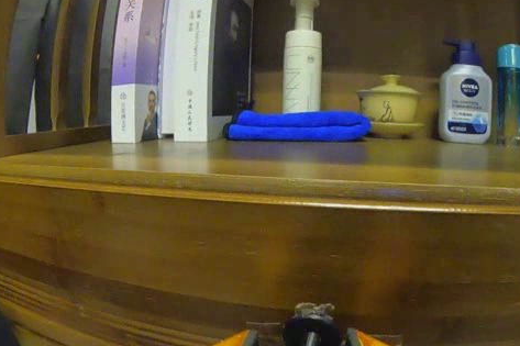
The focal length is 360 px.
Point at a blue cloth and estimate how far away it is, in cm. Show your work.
Location: (330, 125)
Edge pixels: (229, 126), (369, 126)
Apparent size = 369 - 229 = 140 px
Actual size: about 13.2 cm
Depth = focal length * actual size / apparent size = 360 * 13.2 / 140 = 33.9 cm
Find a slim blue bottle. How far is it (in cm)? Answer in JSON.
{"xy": [510, 78], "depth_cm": 35.7}
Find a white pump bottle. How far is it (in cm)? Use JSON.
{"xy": [300, 40], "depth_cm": 36.4}
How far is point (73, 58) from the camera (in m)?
0.287
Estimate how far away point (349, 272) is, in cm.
15.4
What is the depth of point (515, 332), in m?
0.152
